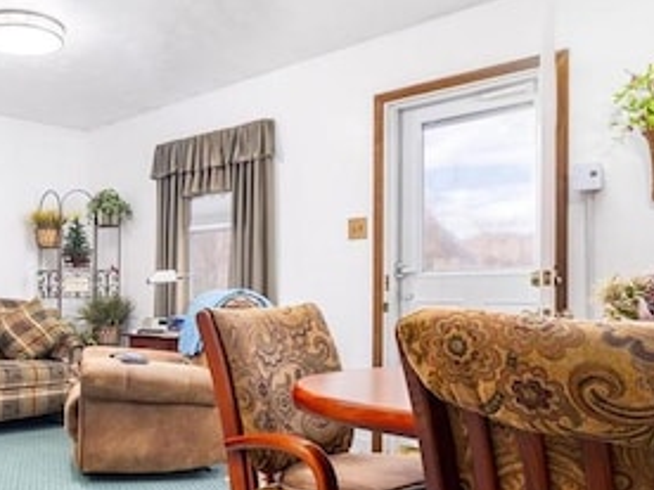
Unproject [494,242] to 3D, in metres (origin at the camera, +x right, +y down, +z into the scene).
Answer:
(0.82, 0.00, 3.90)

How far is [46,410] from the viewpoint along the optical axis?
14.0ft

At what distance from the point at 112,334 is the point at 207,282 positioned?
0.86m

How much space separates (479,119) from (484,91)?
0.49 feet

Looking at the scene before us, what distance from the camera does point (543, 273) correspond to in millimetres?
1858

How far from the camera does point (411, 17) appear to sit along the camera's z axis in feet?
13.2

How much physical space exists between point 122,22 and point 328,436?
8.80ft

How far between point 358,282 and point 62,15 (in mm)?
2227

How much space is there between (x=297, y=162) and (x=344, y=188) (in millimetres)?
428

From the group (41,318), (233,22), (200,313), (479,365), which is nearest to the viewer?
(479,365)

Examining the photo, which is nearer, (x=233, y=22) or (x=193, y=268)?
(x=233, y=22)

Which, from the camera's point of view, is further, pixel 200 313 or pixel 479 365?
pixel 200 313

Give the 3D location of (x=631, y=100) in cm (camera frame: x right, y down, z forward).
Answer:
(123, -59, 335)

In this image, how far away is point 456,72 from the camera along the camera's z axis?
157 inches

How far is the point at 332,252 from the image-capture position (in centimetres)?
440

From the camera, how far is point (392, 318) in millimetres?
4151

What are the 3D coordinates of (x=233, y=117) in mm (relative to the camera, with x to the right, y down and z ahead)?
(-681, -896, 4979)

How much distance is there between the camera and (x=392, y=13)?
394 cm

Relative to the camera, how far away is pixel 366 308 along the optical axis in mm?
4214

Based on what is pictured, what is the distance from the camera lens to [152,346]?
4.76 meters

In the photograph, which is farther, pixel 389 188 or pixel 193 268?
pixel 193 268

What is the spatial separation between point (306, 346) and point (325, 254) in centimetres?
244

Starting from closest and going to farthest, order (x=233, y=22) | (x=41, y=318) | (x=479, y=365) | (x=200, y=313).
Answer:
(x=479, y=365), (x=200, y=313), (x=233, y=22), (x=41, y=318)
